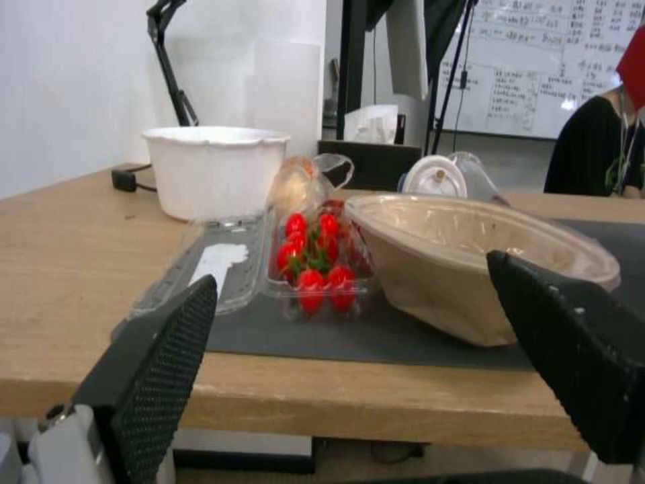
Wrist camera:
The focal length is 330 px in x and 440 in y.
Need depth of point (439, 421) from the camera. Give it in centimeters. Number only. 19.9
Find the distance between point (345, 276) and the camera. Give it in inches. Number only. 10.7
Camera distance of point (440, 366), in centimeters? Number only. 23.0
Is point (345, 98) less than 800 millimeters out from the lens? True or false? False
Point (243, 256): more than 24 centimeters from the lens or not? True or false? True
